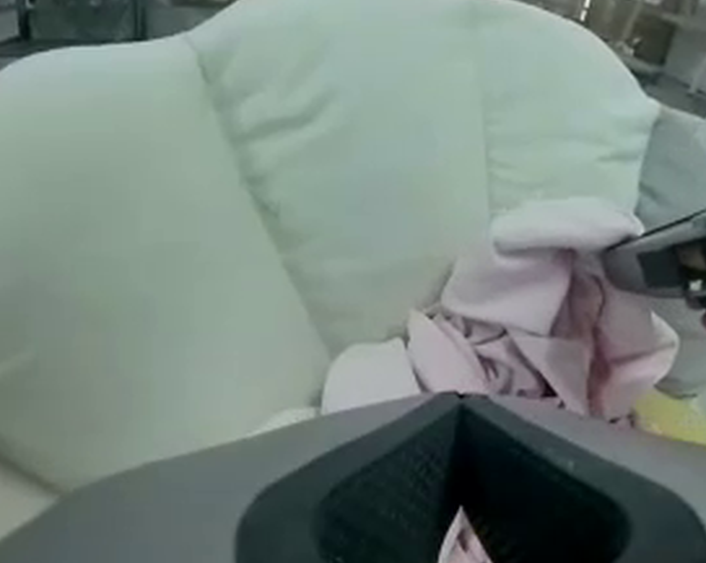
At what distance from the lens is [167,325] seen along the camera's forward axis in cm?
21.5

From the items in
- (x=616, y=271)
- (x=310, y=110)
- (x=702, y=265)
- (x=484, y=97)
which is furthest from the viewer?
(x=484, y=97)

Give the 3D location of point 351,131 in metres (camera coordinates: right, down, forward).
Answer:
(-0.004, -0.102, 0.259)

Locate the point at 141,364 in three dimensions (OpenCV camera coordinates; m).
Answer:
(-0.109, 0.044, 0.203)

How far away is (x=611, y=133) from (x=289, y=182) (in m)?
0.29

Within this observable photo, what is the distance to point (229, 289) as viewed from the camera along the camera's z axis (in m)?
0.24

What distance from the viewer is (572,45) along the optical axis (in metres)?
0.30

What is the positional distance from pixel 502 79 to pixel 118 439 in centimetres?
36.4

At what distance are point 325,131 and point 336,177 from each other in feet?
0.11

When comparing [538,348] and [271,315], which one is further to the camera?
[271,315]

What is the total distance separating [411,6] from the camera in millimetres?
277

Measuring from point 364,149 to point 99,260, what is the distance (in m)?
0.17

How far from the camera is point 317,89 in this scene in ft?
0.83

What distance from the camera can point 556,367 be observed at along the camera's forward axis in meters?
0.22

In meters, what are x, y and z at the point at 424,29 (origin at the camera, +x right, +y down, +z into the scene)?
(0.051, -0.205, 0.276)

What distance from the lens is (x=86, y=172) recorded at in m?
0.20

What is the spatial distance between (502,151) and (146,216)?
25.6 centimetres

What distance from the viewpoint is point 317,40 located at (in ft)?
0.83

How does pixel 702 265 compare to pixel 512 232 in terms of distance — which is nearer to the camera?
pixel 702 265

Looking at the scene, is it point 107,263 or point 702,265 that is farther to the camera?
point 107,263

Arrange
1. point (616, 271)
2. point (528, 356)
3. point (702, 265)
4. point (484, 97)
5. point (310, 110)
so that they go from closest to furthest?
point (702, 265), point (616, 271), point (528, 356), point (310, 110), point (484, 97)

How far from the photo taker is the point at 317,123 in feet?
0.83

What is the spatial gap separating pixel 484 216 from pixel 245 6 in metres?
0.24
